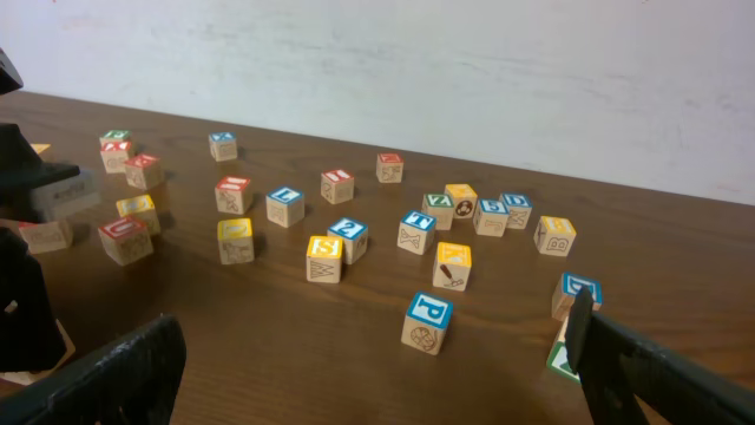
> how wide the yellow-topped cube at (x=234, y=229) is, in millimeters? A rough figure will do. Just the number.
29
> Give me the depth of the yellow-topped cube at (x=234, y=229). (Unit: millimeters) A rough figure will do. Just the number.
354
